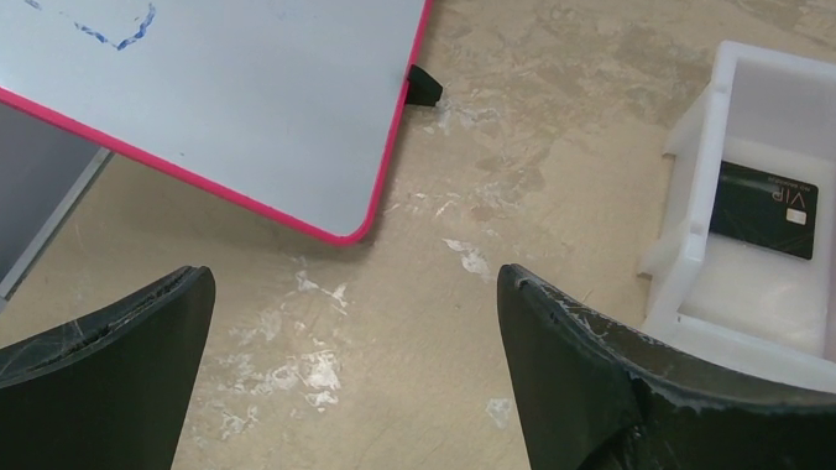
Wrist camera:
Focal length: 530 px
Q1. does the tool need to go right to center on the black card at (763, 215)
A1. yes

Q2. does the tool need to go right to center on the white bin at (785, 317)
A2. yes

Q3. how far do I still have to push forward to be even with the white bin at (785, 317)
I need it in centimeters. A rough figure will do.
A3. 8

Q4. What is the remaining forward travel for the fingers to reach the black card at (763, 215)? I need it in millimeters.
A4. 135

